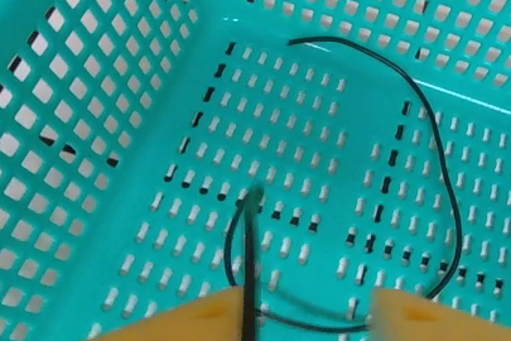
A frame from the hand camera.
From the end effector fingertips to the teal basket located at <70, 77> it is 13 cm.
